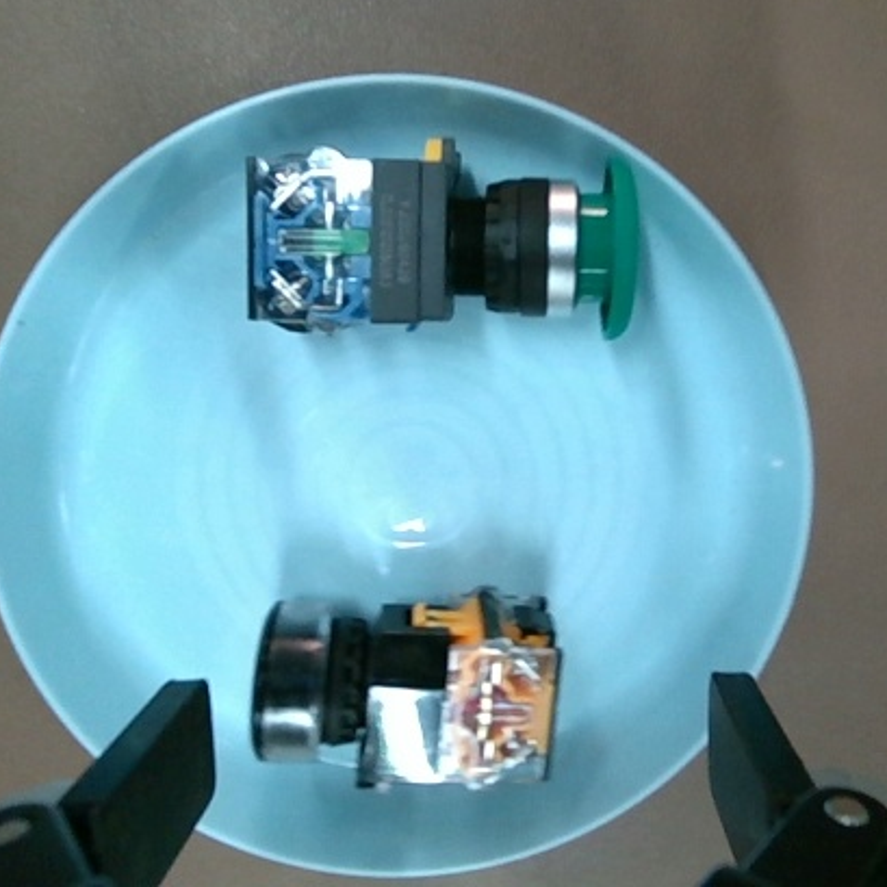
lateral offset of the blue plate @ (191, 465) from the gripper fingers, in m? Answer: Roughly 0.068 metres to the left.
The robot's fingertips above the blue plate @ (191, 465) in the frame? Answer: No.
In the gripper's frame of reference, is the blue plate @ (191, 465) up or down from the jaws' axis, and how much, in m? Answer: Shift 0.038 metres up.
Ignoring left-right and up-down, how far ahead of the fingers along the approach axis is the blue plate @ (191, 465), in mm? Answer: About 40 millimetres.
